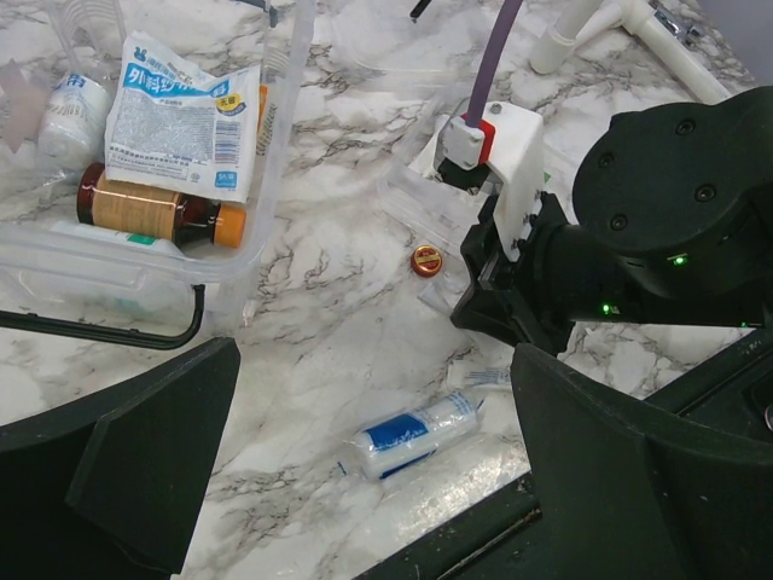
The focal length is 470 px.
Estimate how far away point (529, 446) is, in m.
0.13
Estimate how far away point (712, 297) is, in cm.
20.8
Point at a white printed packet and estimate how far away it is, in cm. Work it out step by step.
Pixel: (181, 133)
Edge pixels: (114, 104), (255, 130)
Span in pixels = √((255 - 114)² + (130 - 104)²) = 143 px
True span ≈ 8.7 cm
Depth = focal length × true span / span in pixels = 470 × 8.7 / 143 = 28.6 cm
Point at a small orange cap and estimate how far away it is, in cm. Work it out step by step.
Pixel: (232, 218)
Edge pixels: (225, 246), (234, 207)
Span in pixels = √((234 - 225)² + (246 - 207)²) = 40 px
True span ≈ 2.7 cm
Depth = focal length × true span / span in pixels = 470 × 2.7 / 40 = 31.7 cm
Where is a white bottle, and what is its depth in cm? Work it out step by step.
Pixel: (404, 440)
Edge pixels: (406, 413), (425, 457)
Span in pixels = √((425 - 406)² + (457 - 413)²) = 48 px
True span ≈ 3.1 cm
Depth = focal length × true span / span in pixels = 470 × 3.1 / 48 = 30.4 cm
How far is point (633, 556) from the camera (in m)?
0.08
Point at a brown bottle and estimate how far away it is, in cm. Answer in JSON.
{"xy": [122, 206], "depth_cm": 29.5}
